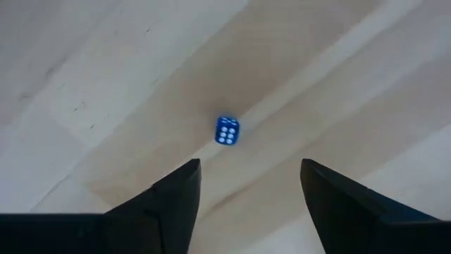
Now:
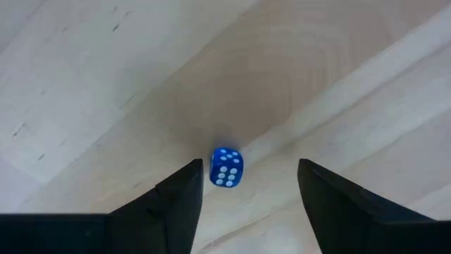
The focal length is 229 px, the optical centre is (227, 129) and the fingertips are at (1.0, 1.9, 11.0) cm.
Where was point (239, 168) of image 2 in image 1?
[236, 129]
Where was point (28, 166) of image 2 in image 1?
[82, 134]
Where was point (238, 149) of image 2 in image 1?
[237, 116]
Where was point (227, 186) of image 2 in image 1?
[228, 144]
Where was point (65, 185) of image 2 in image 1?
[107, 149]
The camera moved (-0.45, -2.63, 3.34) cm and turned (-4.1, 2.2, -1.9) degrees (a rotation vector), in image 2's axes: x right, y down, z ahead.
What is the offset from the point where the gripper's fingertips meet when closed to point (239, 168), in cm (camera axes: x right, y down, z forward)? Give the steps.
Same point in image 1: (236, 129)
Lens distortion: small
With the camera's turn undone = (236, 129) rotated by (4.1, -2.2, 1.9) degrees = (227, 113)
Parallax in y = 113 - 168 = -55 px
Pixels from centre = 113 - 129 = -16 px
Depth = (focal length * move down - pixels from centre * move ahead) / parallax = (229 * (-2.63) - (-16) * 3.34) / (-55) = (-602.27 - (-53.44)) / (-55) = -548.83 / (-55) = 10.0 cm
Right of the camera = (x - centre x) * depth / focal length = (239 - 227) * 10.0 / 229 = 0.5 cm
Down from the camera = (y - centre y) * depth / focal length = (168 - 129) * 10.0 / 229 = 1.7 cm
From the fingertips = (right, down, depth) - fingertips = (0.5, 1.7, 10.0) - (1.0, 1.9, 11.0) = (-0.5, -0.2, -1.0) cm
Would the fingertips close on that exact spot? yes
